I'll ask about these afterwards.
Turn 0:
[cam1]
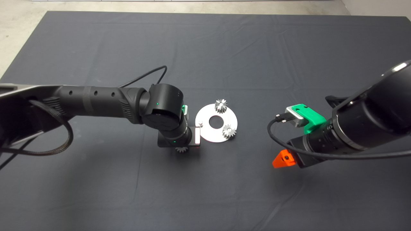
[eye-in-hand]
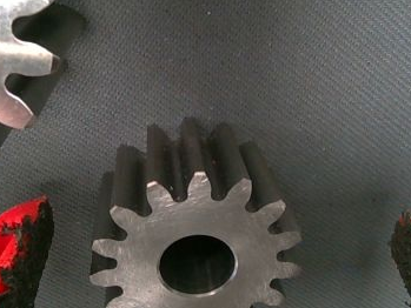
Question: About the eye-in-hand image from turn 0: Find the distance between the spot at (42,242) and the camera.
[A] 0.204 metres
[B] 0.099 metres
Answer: [B]

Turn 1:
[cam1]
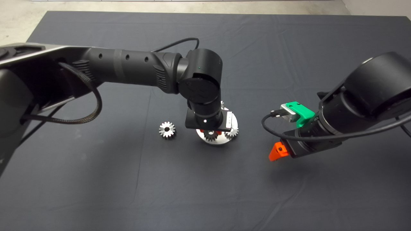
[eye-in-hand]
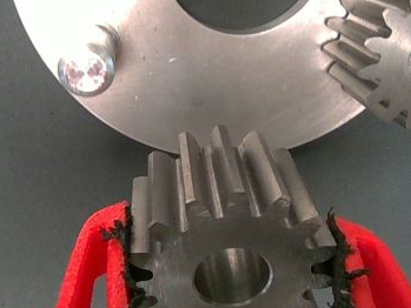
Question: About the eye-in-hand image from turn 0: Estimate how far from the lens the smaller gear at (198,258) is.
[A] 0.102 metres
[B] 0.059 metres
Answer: [A]

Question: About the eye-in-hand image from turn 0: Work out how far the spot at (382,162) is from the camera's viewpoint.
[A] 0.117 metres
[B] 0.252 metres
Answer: [A]

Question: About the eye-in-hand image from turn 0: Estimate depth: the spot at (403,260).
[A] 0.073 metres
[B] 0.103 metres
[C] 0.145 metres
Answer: [B]

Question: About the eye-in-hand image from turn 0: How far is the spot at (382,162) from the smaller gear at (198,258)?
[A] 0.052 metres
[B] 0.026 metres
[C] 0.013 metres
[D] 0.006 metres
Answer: [A]

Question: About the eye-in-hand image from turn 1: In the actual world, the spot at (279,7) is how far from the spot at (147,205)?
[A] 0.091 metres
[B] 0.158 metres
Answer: [A]

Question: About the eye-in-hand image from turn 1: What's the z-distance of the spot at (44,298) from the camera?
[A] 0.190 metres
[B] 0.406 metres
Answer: [A]

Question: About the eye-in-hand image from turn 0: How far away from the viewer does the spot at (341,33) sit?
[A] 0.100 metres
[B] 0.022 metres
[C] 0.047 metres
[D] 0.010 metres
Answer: [A]

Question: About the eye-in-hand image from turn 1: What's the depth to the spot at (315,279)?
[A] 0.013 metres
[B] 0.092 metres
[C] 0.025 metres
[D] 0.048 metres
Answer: [B]

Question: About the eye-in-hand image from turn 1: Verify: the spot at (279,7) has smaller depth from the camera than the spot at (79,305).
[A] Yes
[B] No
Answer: [B]

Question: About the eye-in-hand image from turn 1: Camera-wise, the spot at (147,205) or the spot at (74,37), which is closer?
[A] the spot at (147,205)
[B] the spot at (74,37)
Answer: [A]

